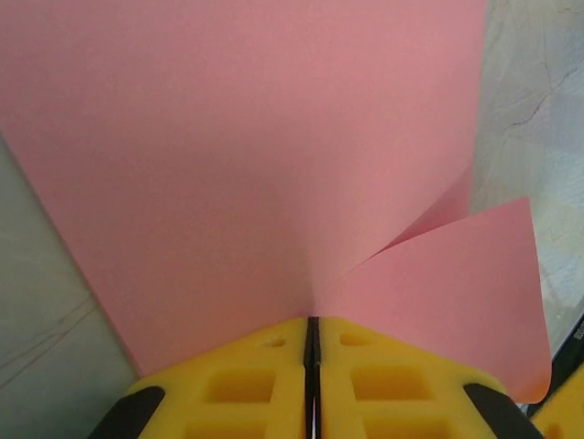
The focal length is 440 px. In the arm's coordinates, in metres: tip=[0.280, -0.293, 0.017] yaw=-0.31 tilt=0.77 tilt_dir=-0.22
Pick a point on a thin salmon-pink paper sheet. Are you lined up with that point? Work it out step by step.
Thin salmon-pink paper sheet: pixel (229, 95)
Going straight down, the gripper lands at: (306, 335)
Error right in the image: about -0.016 m
Error up in the image: about 0.056 m
Image right, in the arm's axes = (cos(yaw), sin(yaw)) = (cos(-0.31), sin(-0.31)) = (0.952, -0.305)
Image up, in the arm's axes = (-sin(yaw), cos(yaw)) = (0.305, 0.952)
Move = error right * image right + error up * image up = -0.016 * (0.952, -0.305) + 0.056 * (0.305, 0.952) = (0.002, 0.058) m
Goal = tip + move = (0.280, -0.293) + (0.002, 0.058) = (0.282, -0.235) m
Length of the move = sqrt(0.002^2 + 0.058^2) = 0.058 m
Lined up (within 0.02 m)? 0.058 >= 0.02, so no
